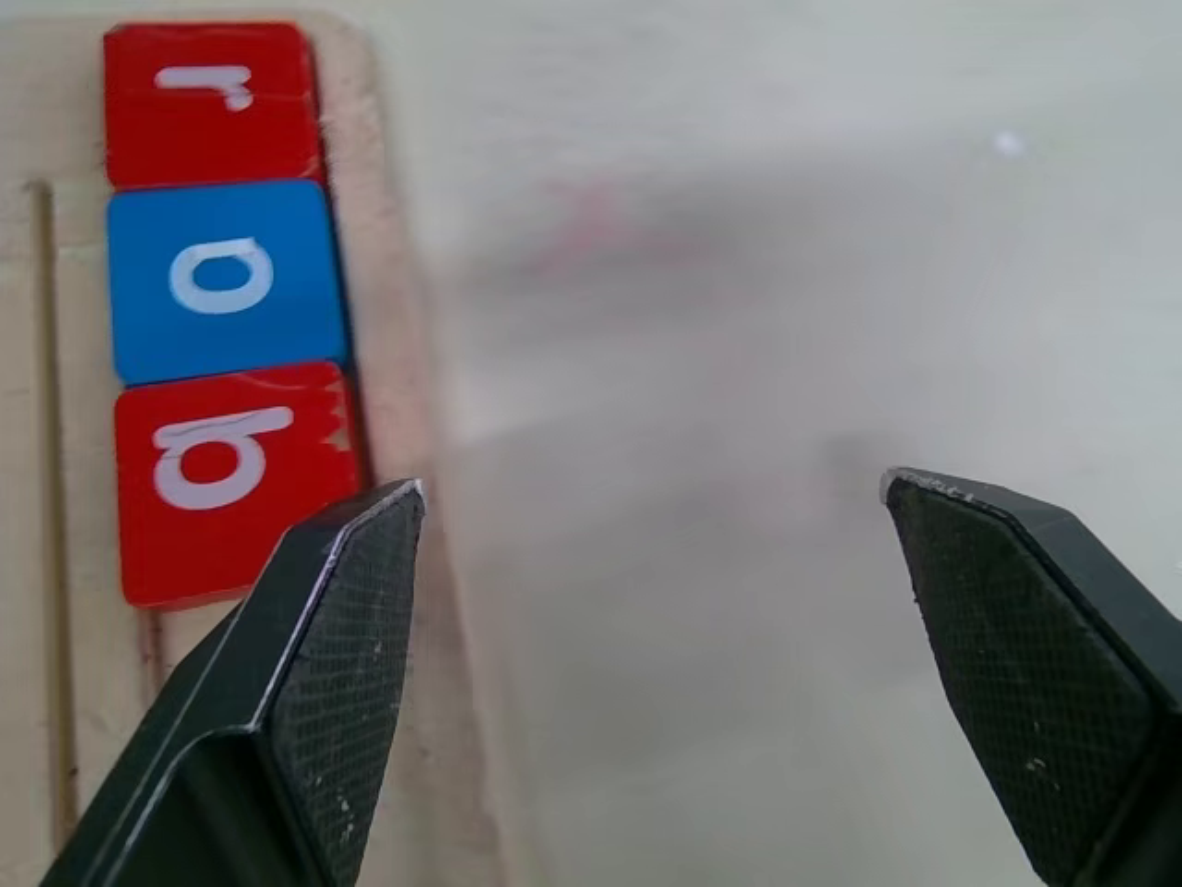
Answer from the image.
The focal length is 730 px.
Q: 10 mm wide hole, the blue block near [224, 272] pass or not
Reply YES or NO.
A: NO.
